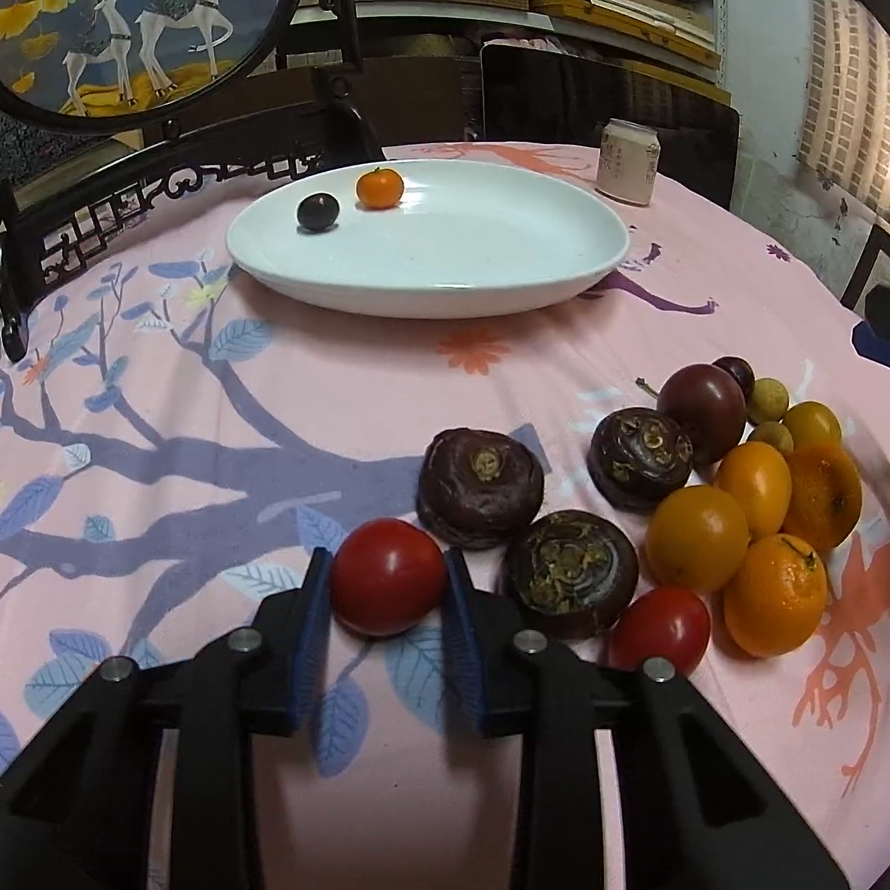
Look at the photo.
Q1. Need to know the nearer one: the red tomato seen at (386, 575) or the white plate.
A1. That would be the red tomato.

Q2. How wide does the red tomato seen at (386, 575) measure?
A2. Close to 3.0 cm.

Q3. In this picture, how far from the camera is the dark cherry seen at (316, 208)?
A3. It's roughly 26.6 cm from the lens.

